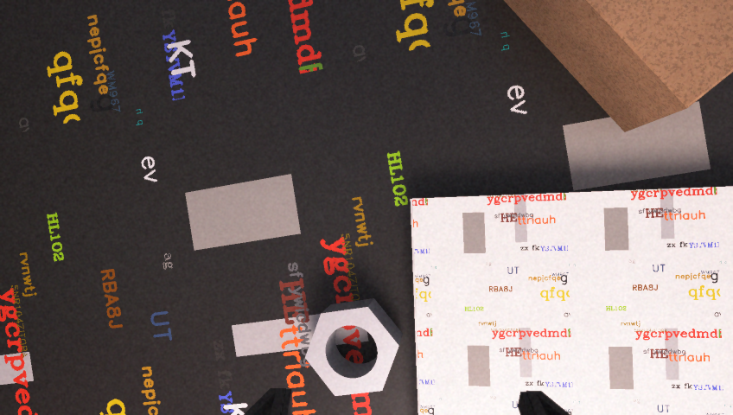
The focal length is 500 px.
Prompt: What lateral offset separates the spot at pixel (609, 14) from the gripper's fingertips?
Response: It comes to 2.9 in right.

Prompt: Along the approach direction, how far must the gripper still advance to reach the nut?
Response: Approximately 3.7 in.

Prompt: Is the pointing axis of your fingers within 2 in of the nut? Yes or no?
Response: No.

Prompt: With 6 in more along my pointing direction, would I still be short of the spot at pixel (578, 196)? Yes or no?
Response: No.

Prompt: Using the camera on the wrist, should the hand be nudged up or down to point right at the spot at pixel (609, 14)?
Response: Direction: up.

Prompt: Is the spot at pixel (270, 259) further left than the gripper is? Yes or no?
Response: Yes.

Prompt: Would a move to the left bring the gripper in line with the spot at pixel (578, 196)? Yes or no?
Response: No.

